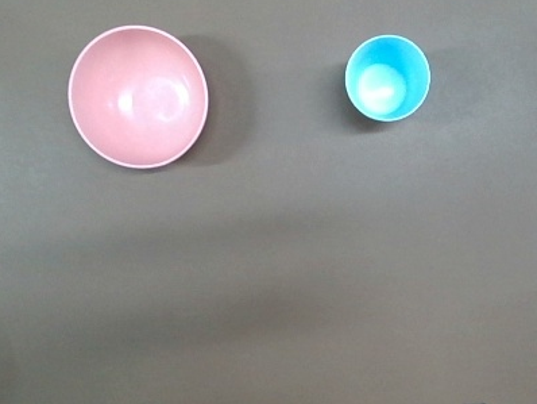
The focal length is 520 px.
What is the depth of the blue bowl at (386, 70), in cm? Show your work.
Actual size ≈ 8.4 cm
Opposite edges: (387, 35), (387, 120)
Apparent size = 120 − 35 = 85 px
Depth = focal length × actual size / apparent size = 520 × 8.4 / 85 = 51.4 cm
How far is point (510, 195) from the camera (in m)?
0.564
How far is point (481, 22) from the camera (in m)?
0.540
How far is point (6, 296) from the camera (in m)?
0.575
